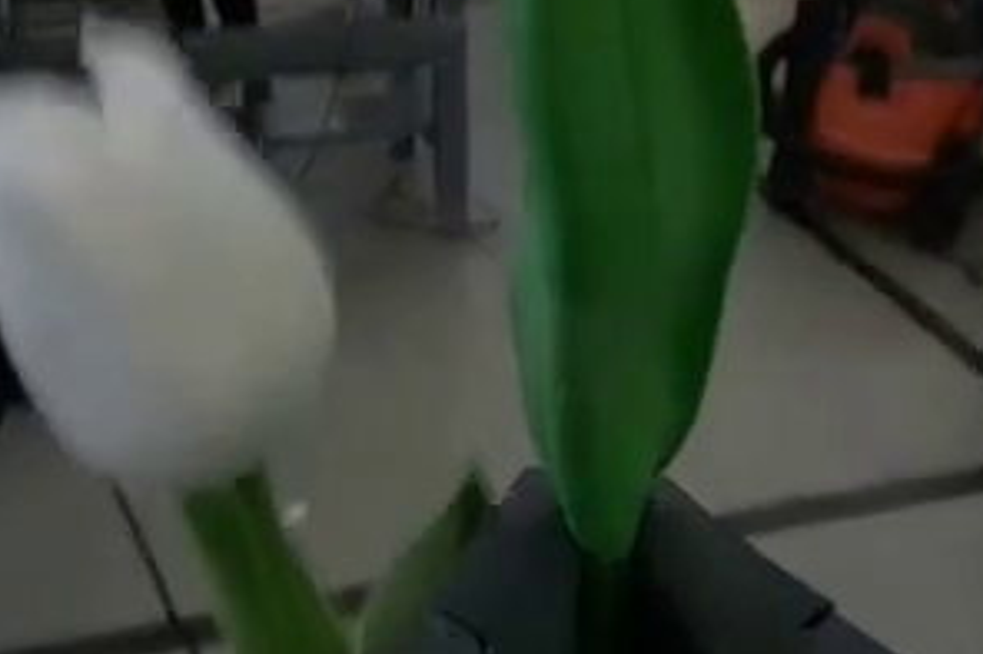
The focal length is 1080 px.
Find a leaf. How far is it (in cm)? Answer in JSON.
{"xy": [622, 4], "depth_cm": 8.0}
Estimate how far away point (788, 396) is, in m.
2.213
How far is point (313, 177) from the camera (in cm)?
316.8
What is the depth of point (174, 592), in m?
1.676
